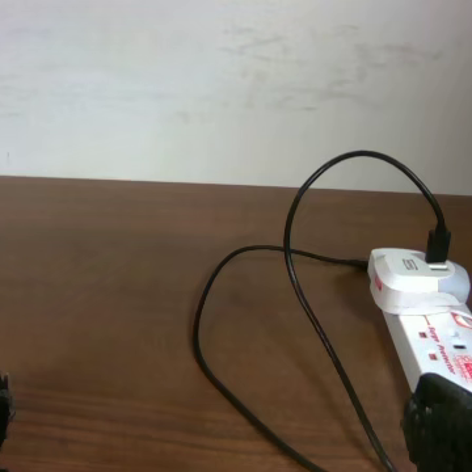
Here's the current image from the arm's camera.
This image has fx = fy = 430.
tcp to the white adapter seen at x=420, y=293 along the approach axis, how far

~21.0 cm

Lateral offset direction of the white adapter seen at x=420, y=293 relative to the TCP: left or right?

Right

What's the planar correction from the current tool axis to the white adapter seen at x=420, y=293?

Right 16.1 cm, down 10.6 cm

